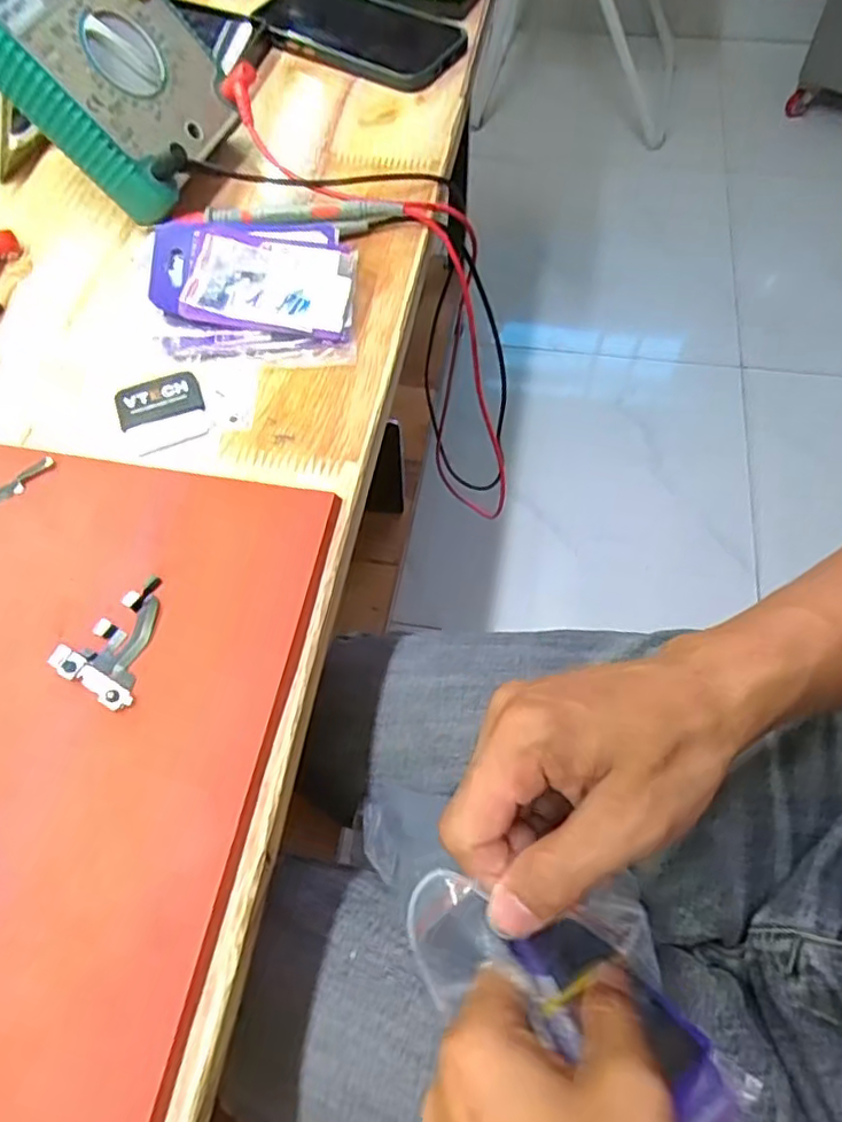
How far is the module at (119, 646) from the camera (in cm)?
26.4
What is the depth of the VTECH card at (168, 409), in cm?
33.1
